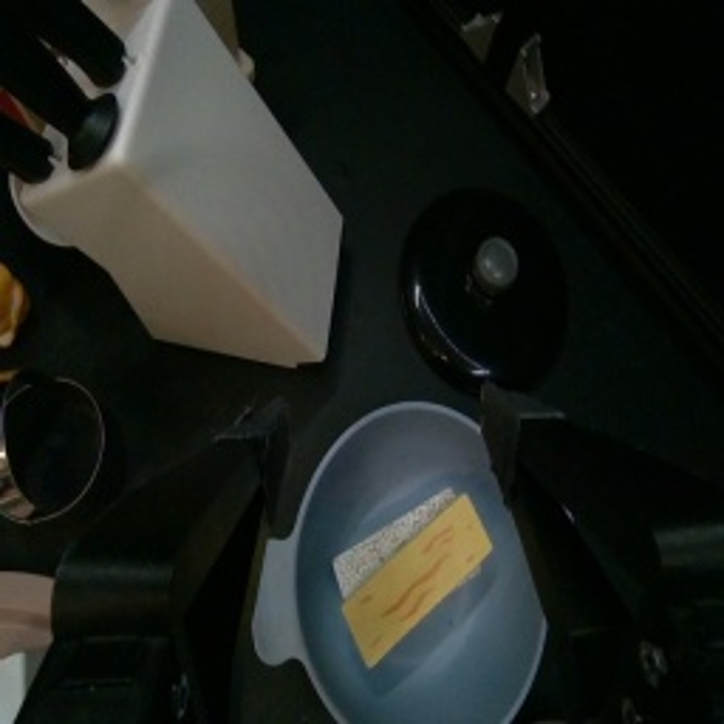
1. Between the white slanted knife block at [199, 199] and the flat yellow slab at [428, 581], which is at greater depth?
the flat yellow slab
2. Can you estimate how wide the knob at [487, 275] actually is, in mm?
Roughly 26 mm.
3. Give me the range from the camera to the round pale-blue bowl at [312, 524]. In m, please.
0.220 m or so.
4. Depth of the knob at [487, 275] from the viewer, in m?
I'd say 0.276 m.
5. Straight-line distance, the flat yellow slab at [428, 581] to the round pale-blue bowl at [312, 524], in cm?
About 6.0 cm apart.
